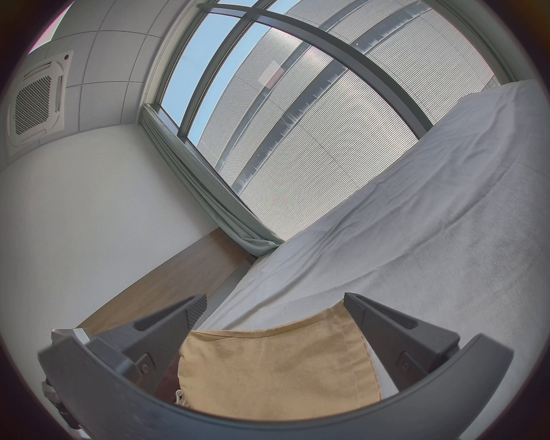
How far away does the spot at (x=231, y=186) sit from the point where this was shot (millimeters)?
about 1314 millimeters

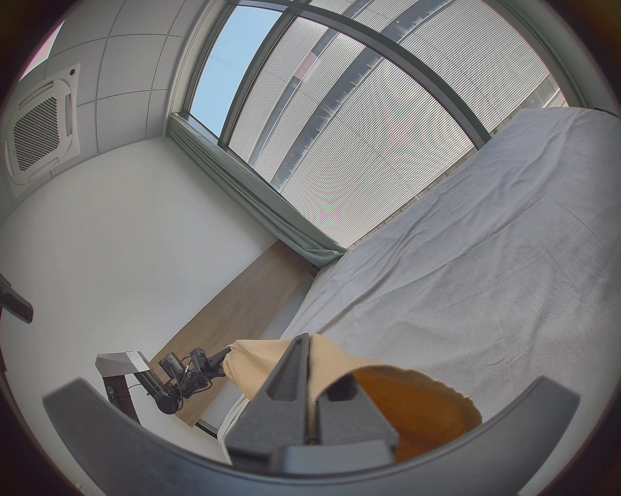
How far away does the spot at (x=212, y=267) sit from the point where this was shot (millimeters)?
about 1097 millimeters

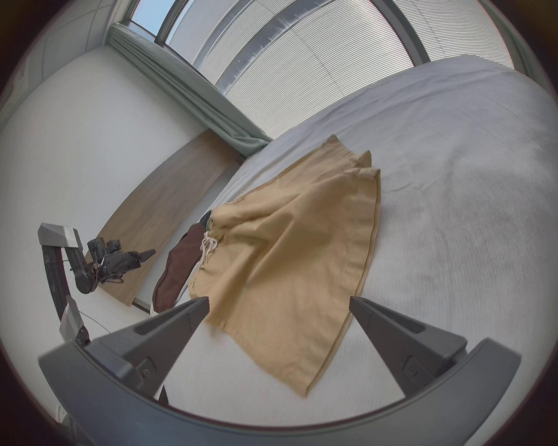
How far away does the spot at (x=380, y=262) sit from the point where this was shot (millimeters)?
about 117 millimeters

